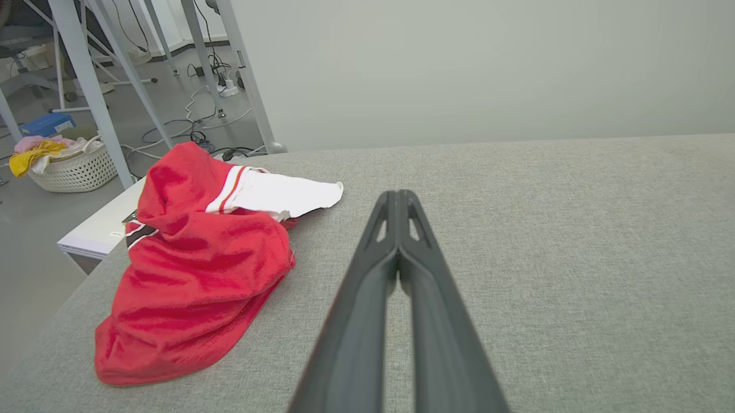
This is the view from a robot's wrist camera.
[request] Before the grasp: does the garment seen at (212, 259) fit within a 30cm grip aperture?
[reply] yes
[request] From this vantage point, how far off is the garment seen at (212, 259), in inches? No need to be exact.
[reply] That's 9in.
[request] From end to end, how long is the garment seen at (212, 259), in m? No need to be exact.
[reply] Around 0.19m long.
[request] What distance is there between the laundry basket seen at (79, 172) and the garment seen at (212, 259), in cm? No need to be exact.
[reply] They're about 120cm apart.
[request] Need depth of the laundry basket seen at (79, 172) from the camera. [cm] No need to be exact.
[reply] Depth: 104cm.
